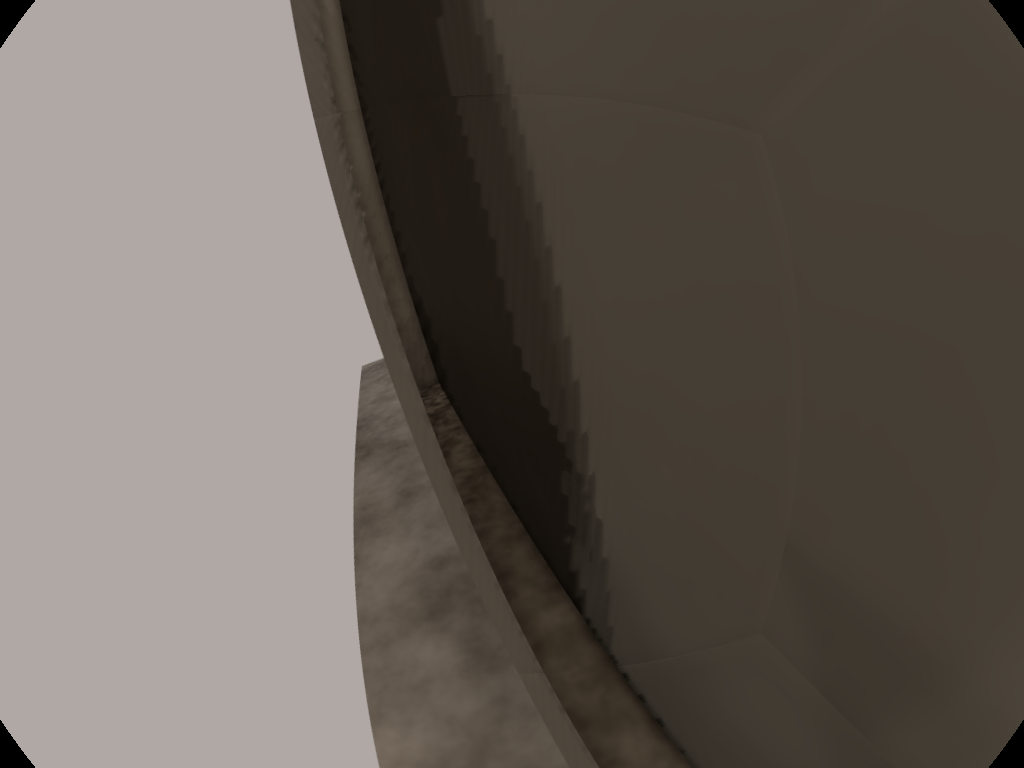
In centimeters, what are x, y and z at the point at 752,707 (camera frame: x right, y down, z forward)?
(15.1, 20.3, 13.1)

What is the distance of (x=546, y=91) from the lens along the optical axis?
141mm

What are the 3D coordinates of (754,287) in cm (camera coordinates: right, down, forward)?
(7.3, -2.9, 9.2)

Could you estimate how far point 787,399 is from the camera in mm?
93

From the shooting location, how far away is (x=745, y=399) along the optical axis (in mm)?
111

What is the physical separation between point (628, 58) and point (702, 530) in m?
0.21

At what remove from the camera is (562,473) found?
350mm

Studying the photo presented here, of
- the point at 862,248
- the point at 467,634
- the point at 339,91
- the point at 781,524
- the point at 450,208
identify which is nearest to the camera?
the point at 862,248

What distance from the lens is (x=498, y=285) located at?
0.33 meters

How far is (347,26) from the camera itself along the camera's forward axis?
822 mm

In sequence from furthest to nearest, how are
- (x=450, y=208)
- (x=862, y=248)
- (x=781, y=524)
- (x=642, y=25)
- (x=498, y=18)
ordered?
(x=450, y=208) → (x=498, y=18) → (x=781, y=524) → (x=642, y=25) → (x=862, y=248)

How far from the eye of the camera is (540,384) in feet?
1.04

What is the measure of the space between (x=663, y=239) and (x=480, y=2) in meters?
0.20

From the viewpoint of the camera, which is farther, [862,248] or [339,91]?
[339,91]

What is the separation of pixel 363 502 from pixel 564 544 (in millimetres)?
710

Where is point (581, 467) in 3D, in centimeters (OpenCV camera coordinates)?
(5.7, 6.8, 29.4)

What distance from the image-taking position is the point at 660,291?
0.14 metres

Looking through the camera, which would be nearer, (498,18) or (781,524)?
(781,524)

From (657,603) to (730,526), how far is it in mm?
143

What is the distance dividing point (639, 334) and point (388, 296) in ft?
4.79

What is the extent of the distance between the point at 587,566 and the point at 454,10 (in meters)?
0.55

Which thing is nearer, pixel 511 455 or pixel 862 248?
pixel 862 248

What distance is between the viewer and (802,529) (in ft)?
0.31
